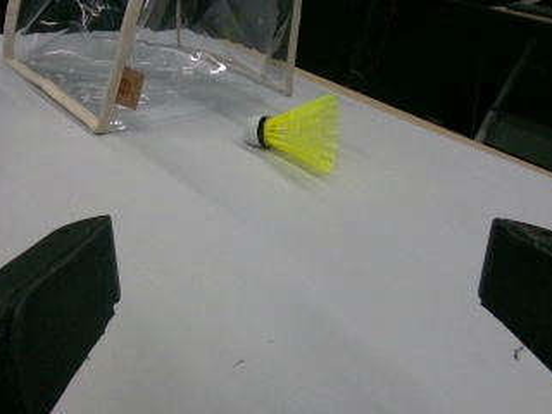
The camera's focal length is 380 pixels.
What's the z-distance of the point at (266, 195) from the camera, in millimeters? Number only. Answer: 279
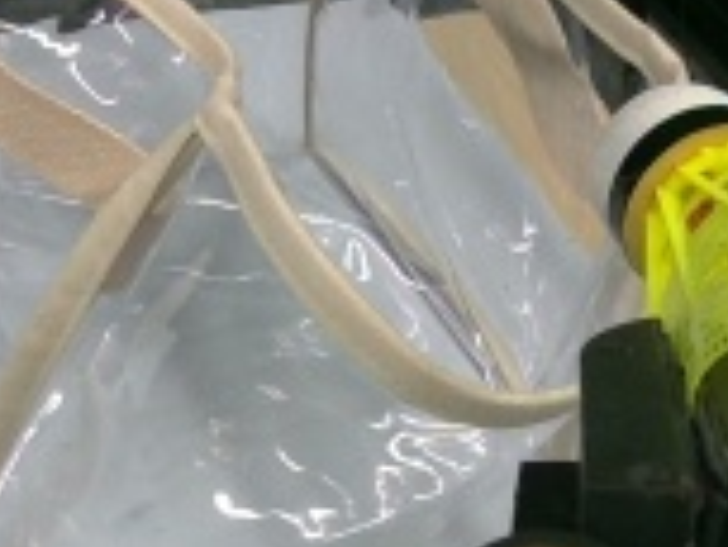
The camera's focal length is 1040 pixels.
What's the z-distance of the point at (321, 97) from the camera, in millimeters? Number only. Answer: 520
